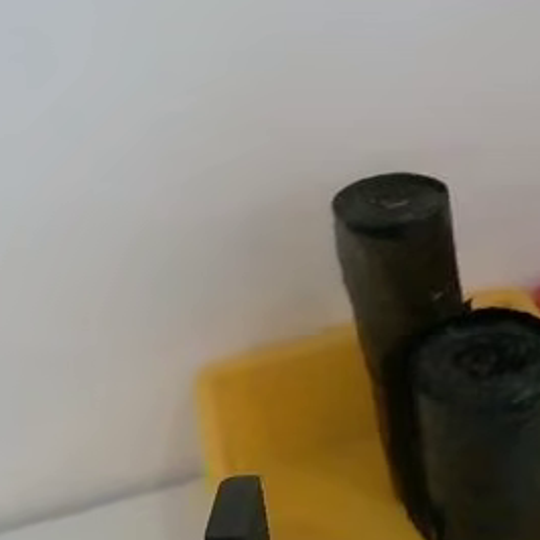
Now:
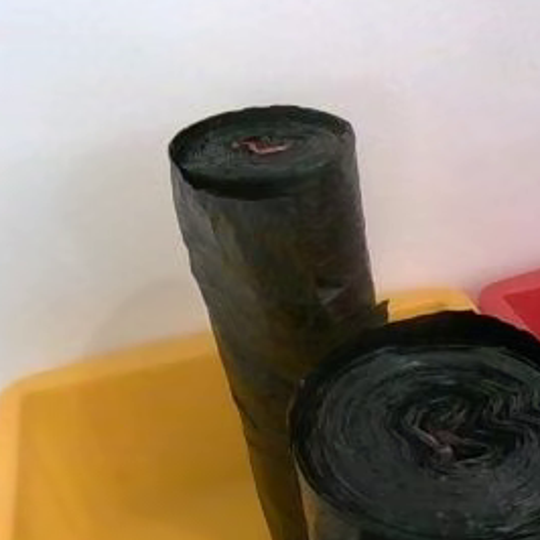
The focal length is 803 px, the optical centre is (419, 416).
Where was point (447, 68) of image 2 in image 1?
[503, 126]
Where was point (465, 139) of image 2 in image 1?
[518, 176]
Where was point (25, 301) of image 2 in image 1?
[206, 310]
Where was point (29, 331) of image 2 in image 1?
[207, 332]
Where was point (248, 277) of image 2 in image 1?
[385, 287]
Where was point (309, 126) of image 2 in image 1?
[420, 187]
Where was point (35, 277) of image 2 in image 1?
[214, 293]
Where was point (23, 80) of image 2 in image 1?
[212, 158]
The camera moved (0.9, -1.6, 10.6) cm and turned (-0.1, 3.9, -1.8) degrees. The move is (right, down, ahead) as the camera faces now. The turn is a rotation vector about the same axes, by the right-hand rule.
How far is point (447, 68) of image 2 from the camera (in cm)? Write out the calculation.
In image 1: (503, 126)
Lens distortion: small
Corrected for the turn = (503, 126) rotated by (0.1, -3.9, 1.8) degrees = (457, 128)
Shift in y = 128 - 68 = 60 px
Pixels from centre = 128 - 416 = -288 px
Depth = (focal length * move down - pixels from centre * move ahead) / shift = (803 * (-1.6) - (-288) * 10.6) / 60 = (-1284.8 - (-3052.8)) / 60 = 1768 / 60 = 29.5 cm
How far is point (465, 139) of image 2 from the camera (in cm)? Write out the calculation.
In image 1: (518, 176)
Lens distortion: small
Corrected for the turn = (518, 176) rotated by (0.1, -3.9, 1.8) degrees = (470, 178)
Shift in y = 178 - 139 = 39 px
Pixels from centre = 178 - 416 = -238 px
Depth = (focal length * move down - pixels from centre * move ahead) / shift = (803 * (-1.6) - (-238) * 10.6) / 39 = (-1284.8 - (-2522.8)) / 39 = 1238 / 39 = 31.7 cm
